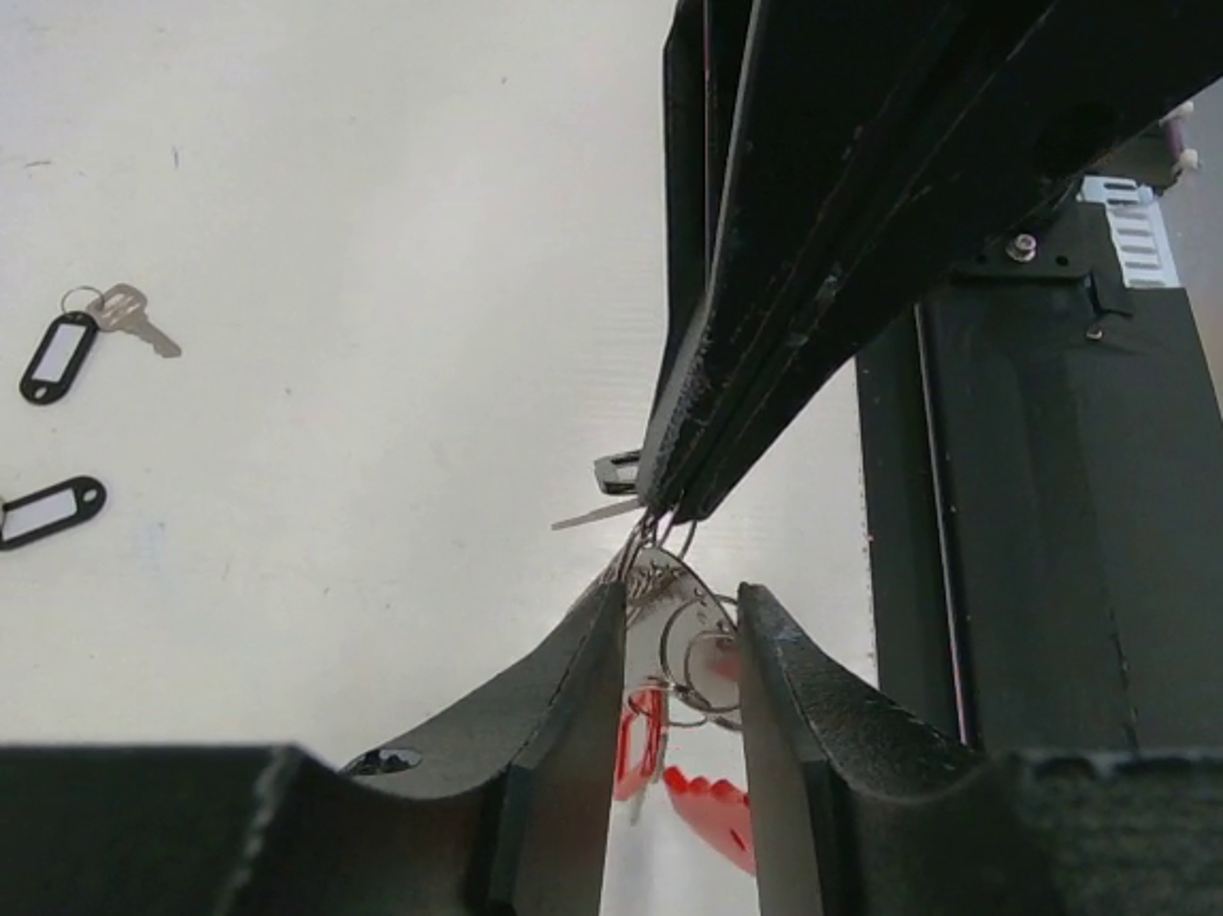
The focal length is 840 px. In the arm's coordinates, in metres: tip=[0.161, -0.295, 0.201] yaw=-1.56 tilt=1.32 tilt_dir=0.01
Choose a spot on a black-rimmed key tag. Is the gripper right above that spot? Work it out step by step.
Black-rimmed key tag: at (69, 503)
Spot straight below the gripper: (674, 630)
Gap right in the picture: about -0.253 m
Gap up in the picture: about 0.100 m
Picture right, in the arm's axes = (cos(yaw), sin(yaw)) = (cos(-1.56), sin(-1.56)) = (0.011, -1.000)
Picture up, in the arm's axes = (-sin(yaw), cos(yaw)) = (1.000, 0.011)
Move = gap right * picture right + gap up * picture up = -0.253 * (0.011, -1.000) + 0.100 * (1.000, 0.011) = (0.097, 0.254) m
Goal = tip + move = (0.161, -0.295) + (0.097, 0.254) = (0.258, -0.041) m
Distance to move = sqrt(0.097^2 + 0.254^2) = 0.272 m
Lined up (within 0.02 m)? 0.272 >= 0.02, so no
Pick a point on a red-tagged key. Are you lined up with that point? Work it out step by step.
Red-tagged key: at (716, 812)
Spot straight below the gripper: (674, 630)
Gap right in the picture: about 0.019 m
Gap up in the picture: about -0.020 m
Picture right, in the arm's axes = (cos(yaw), sin(yaw)) = (cos(-1.56), sin(-1.56)) = (0.011, -1.000)
Picture up, in the arm's axes = (-sin(yaw), cos(yaw)) = (1.000, 0.011)
Move = gap right * picture right + gap up * picture up = 0.019 * (0.011, -1.000) + (-0.020) * (1.000, 0.011) = (-0.020, -0.019) m
Goal = tip + move = (0.161, -0.295) + (-0.020, -0.019) = (0.141, -0.314) m
Distance to move = sqrt((-0.020)^2 + (-0.019)^2) = 0.028 m
Lined up (within 0.02 m)? 0.028 >= 0.02, so no
